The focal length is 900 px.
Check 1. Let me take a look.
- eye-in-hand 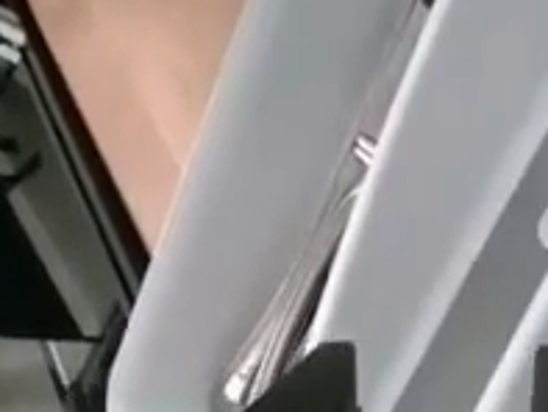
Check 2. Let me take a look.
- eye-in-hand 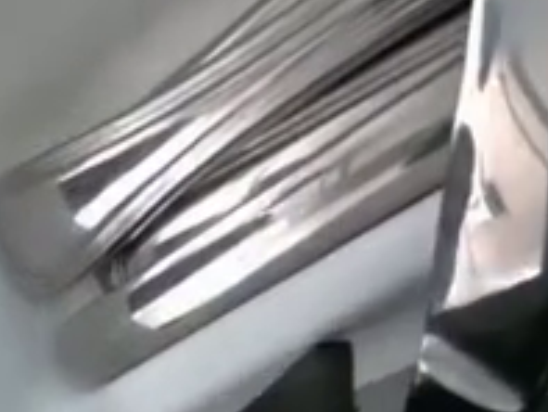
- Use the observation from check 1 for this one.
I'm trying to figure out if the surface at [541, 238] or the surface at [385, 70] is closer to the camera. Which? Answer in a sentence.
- Measured from the camera, the closer of the surface at [541, 238] and the surface at [385, 70] is the surface at [541, 238].
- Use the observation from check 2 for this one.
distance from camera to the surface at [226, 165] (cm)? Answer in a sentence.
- Judging by eye, the surface at [226, 165] is 13.2cm from the camera.
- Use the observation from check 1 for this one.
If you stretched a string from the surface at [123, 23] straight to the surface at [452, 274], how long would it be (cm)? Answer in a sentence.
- The straight-line distance between the surface at [123, 23] and the surface at [452, 274] is 25.0cm.
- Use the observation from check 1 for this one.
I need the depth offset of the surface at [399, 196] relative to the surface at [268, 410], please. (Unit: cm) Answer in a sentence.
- From the camera, the surface at [399, 196] is more distant than the surface at [268, 410] by 14.1cm.
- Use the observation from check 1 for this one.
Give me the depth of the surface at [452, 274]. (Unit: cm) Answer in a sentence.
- The z-distance from the camera to the surface at [452, 274] is 24.2cm.
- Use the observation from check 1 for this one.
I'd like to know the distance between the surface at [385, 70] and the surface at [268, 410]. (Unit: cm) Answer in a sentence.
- Going straight from the surface at [385, 70] to the surface at [268, 410] covers 19.2cm.
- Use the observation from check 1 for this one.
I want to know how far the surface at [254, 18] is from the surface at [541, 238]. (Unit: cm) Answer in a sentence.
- A straight line from the surface at [254, 18] to the surface at [541, 238] would be 9.9cm long.
